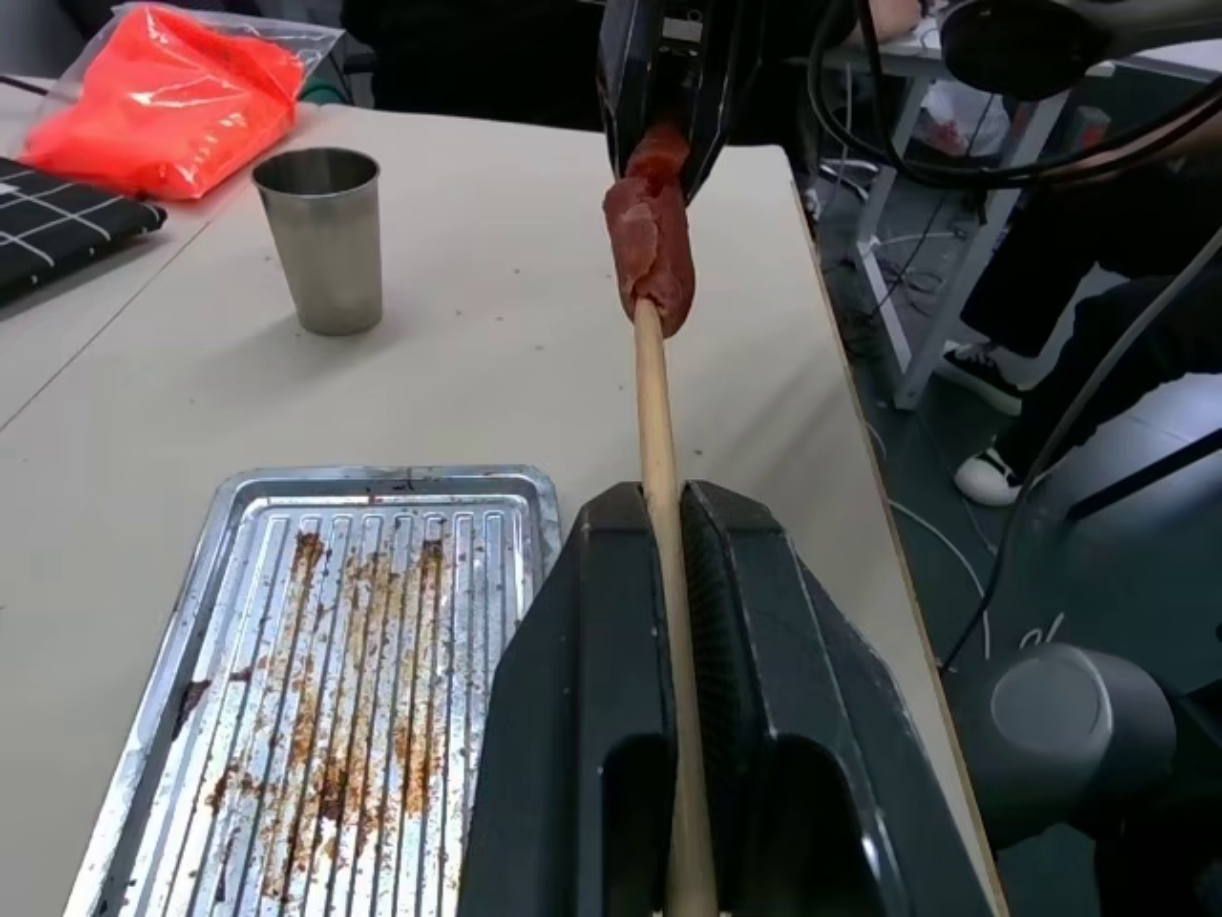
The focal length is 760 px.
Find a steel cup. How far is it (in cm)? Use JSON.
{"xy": [323, 239], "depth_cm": 38.0}
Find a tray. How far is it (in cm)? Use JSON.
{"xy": [323, 631], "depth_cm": 26.5}
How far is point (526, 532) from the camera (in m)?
0.308
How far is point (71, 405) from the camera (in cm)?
35.5
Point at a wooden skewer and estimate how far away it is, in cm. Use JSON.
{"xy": [653, 402], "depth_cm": 11.1}
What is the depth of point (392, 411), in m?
0.368
